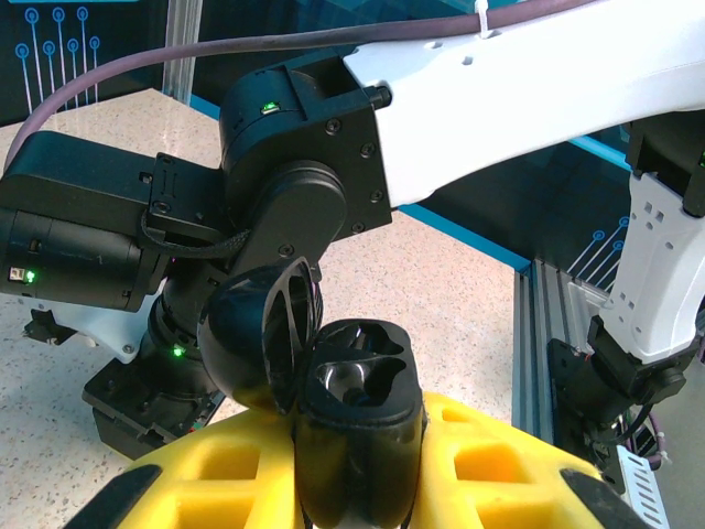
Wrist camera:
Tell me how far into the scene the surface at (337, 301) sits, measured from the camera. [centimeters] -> It's about 50 cm away.
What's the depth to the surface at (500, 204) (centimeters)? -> About 73 cm from the camera.
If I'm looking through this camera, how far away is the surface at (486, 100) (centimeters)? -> Close to 17 cm.
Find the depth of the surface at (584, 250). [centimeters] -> Looks like 73 cm.
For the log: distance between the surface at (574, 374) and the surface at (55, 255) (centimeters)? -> I get 52 cm.
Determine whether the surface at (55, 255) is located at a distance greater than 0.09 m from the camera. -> Yes.
